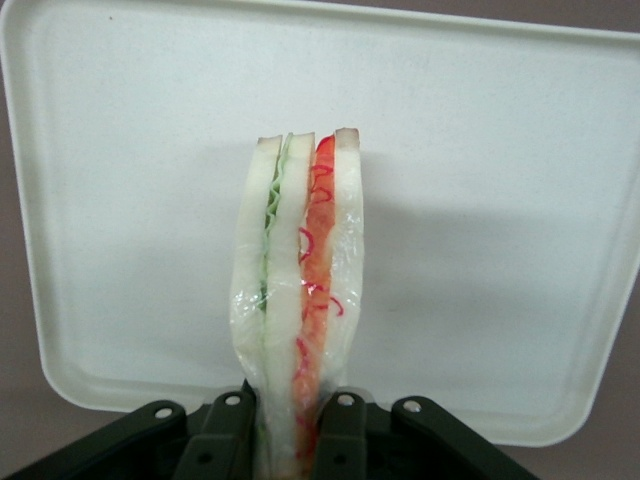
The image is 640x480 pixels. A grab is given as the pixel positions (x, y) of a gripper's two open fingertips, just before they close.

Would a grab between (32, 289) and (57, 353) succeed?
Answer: No

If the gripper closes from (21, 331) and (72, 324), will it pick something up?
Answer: Yes

